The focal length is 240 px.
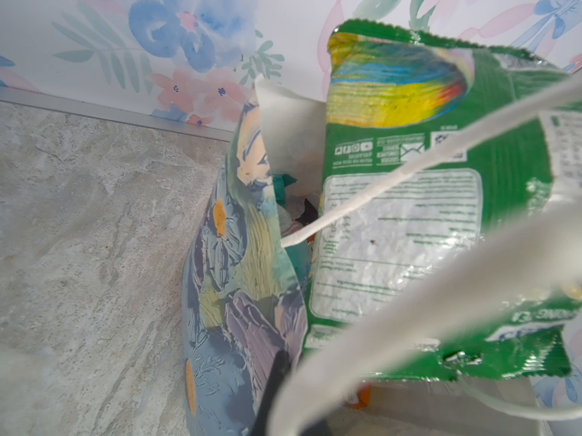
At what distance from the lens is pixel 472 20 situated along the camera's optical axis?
40.5 cm

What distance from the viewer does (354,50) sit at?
0.398 ft

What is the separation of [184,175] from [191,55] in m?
0.154

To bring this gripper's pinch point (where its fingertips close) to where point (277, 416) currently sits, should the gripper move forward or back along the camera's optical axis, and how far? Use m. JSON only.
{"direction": "back", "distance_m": 0.031}

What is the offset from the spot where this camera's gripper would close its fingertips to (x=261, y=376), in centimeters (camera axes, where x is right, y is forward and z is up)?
(-1.3, 1.6, -1.4)

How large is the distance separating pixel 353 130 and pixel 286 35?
1.055 ft

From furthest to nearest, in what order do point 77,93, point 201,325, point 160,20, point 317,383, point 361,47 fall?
point 77,93 → point 160,20 → point 201,325 → point 361,47 → point 317,383

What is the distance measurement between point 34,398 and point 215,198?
0.245 m

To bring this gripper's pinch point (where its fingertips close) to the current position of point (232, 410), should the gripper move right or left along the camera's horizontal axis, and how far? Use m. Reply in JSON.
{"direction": "left", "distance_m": 0.032}

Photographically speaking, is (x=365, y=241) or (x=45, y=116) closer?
(x=365, y=241)

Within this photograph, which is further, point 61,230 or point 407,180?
point 61,230

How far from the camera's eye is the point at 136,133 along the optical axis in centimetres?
36.1

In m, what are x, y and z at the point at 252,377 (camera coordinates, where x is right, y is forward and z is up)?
(-0.019, 0.117, -0.072)

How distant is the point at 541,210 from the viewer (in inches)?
3.31

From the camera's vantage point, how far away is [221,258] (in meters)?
0.145

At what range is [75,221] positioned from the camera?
280mm

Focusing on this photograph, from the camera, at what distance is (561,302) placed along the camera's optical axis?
0.086 m

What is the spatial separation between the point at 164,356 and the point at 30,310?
0.426 feet

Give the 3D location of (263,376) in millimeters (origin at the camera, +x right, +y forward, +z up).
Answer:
(-12, 108, -66)

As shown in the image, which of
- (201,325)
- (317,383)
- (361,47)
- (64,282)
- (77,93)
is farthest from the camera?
(77,93)

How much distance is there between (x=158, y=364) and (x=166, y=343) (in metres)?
0.020

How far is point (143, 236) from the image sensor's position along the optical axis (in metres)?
0.307

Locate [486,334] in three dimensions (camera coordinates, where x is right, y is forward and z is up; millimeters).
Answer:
(74, 91, -41)

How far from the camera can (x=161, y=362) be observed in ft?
0.868

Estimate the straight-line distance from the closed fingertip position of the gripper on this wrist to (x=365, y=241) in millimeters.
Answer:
53

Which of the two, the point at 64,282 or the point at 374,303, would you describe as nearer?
the point at 374,303

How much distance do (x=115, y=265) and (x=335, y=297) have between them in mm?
289
